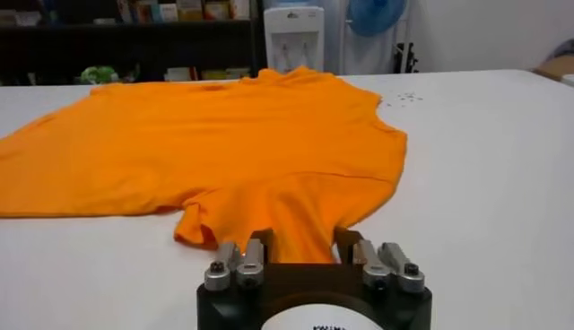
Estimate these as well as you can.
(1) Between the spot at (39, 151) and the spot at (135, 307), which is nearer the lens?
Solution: spot at (135, 307)
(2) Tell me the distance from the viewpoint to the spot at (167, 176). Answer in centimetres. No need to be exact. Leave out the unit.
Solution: 31
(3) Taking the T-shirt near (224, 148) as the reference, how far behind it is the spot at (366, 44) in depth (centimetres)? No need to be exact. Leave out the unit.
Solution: 148
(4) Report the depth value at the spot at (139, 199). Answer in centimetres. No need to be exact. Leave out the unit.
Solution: 27
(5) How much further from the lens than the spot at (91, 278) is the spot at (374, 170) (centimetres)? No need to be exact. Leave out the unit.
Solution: 10
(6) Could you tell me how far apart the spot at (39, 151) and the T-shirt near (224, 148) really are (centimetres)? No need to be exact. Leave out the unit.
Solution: 24
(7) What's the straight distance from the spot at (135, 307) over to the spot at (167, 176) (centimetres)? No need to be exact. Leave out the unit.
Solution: 15
